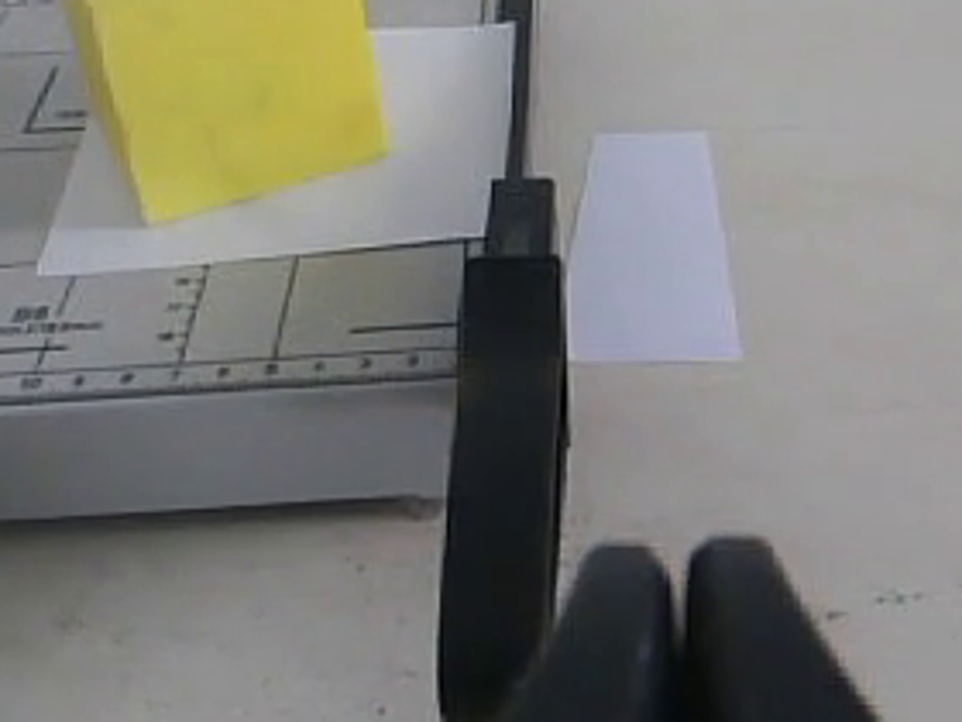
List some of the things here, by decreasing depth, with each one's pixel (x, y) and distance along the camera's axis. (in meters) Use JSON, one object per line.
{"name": "white paper sheet", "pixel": [444, 91], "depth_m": 0.457}
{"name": "white paper sheet", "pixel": [647, 269], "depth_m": 0.451}

